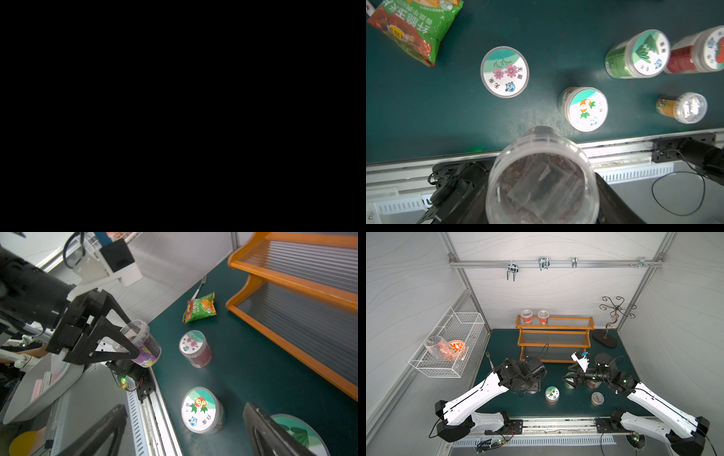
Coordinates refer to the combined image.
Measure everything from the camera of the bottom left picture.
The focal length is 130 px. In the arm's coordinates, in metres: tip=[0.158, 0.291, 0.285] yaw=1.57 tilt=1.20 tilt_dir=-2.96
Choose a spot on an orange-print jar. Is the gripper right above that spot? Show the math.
Orange-print jar: at (202, 410)
Where the gripper would land: (232, 440)
Offset right in the picture ≈ -0.041 m
Offset up in the picture ≈ 0.043 m
Picture right, in the arm's axes = (cos(yaw), sin(yaw)) = (cos(1.57), sin(1.57)) = (0.001, 1.000)
Picture up, in the arm's axes = (-sin(yaw), cos(yaw)) = (-1.000, 0.001)
Move = offset right * picture right + offset up * picture up = -0.041 * (0.001, 1.000) + 0.043 * (-1.000, 0.001) = (-0.043, -0.041) m
Target = tip + move = (0.158, 0.291) + (-0.043, -0.041) = (0.115, 0.250) m
Distance to move = sqrt((-0.043)^2 + (-0.041)^2) = 0.059 m
Lined up (within 0.02 m)? 0.059 >= 0.02, so no
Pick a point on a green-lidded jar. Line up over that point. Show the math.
Green-lidded jar: at (296, 431)
Where the gripper would land: (232, 440)
Offset right in the picture ≈ 0.108 m
Offset up in the picture ≈ 0.003 m
Picture right, in the arm's axes = (cos(yaw), sin(yaw)) = (cos(1.57), sin(1.57)) = (0.001, 1.000)
Picture up, in the arm's axes = (-sin(yaw), cos(yaw)) = (-1.000, 0.001)
Move = offset right * picture right + offset up * picture up = 0.108 * (0.001, 1.000) + 0.003 * (-1.000, 0.001) = (-0.003, 0.108) m
Target = tip + move = (0.158, 0.291) + (-0.003, 0.108) = (0.155, 0.399) m
Distance to move = sqrt((-0.003)^2 + 0.108^2) = 0.108 m
Lined up before moving (within 0.02 m)? 0.108 >= 0.02, so no
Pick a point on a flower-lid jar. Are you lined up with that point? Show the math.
Flower-lid jar: at (194, 348)
Where the gripper would land: (232, 440)
Offset right in the picture ≈ -0.049 m
Offset up in the picture ≈ 0.195 m
Picture right, in the arm's axes = (cos(yaw), sin(yaw)) = (cos(1.57), sin(1.57)) = (0.001, 1.000)
Picture up, in the arm's axes = (-sin(yaw), cos(yaw)) = (-1.000, 0.001)
Move = offset right * picture right + offset up * picture up = -0.049 * (0.001, 1.000) + 0.195 * (-1.000, 0.001) = (-0.195, -0.049) m
Target = tip + move = (0.158, 0.291) + (-0.195, -0.049) = (-0.037, 0.242) m
Distance to move = sqrt((-0.195)^2 + (-0.049)^2) = 0.201 m
Lined up (within 0.02 m)? 0.201 >= 0.02, so no
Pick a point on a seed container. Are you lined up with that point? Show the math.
Seed container: at (144, 347)
Where the gripper would land: (232, 440)
Offset right in the picture ≈ -0.088 m
Offset up in the picture ≈ 0.106 m
Picture right, in the arm's axes = (cos(yaw), sin(yaw)) = (cos(1.57), sin(1.57)) = (0.001, 1.000)
Picture up, in the arm's axes = (-sin(yaw), cos(yaw)) = (-1.000, 0.001)
Move = offset right * picture right + offset up * picture up = -0.088 * (0.001, 1.000) + 0.106 * (-1.000, 0.001) = (-0.106, -0.088) m
Target = tip + move = (0.158, 0.291) + (-0.106, -0.088) = (0.052, 0.203) m
Distance to move = sqrt((-0.106)^2 + (-0.088)^2) = 0.138 m
Lined up (within 0.02 m)? 0.138 >= 0.02, so no
